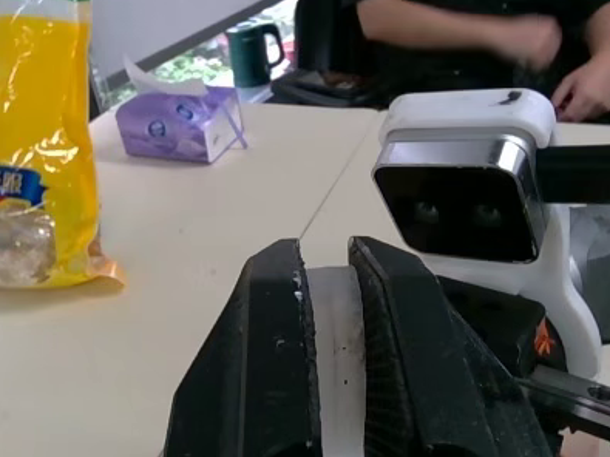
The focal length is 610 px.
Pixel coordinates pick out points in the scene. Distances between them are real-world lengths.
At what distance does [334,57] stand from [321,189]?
70.2 cm

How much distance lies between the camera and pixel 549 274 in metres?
0.184

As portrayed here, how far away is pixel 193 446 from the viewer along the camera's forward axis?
0.061 metres

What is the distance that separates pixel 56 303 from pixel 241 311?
1.485ft

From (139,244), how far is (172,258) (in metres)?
0.043

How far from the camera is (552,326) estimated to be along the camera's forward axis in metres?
0.188

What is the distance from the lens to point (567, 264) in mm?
187

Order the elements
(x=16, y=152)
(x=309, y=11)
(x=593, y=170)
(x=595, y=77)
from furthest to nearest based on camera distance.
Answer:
1. (x=309, y=11)
2. (x=595, y=77)
3. (x=16, y=152)
4. (x=593, y=170)

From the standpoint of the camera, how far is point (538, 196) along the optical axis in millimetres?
165

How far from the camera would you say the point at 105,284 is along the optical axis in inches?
19.69

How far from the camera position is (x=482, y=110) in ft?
0.540

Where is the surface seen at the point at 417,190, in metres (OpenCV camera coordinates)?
(0.031, -0.011, 0.174)

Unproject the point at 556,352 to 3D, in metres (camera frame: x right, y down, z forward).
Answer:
(0.076, 0.038, 0.189)

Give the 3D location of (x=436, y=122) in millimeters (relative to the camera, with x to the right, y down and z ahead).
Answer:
(36, -29, 170)

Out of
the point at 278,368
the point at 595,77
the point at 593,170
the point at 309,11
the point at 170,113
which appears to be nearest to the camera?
the point at 278,368

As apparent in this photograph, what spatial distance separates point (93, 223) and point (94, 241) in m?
0.022

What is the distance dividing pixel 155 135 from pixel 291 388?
2.189ft

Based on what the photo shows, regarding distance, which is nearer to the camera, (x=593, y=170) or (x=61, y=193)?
(x=593, y=170)

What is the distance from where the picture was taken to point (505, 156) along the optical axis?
155 mm

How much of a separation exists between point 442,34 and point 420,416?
3.642 ft

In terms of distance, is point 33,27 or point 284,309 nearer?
point 284,309

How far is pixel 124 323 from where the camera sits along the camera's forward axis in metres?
0.456

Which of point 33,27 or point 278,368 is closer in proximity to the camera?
point 278,368
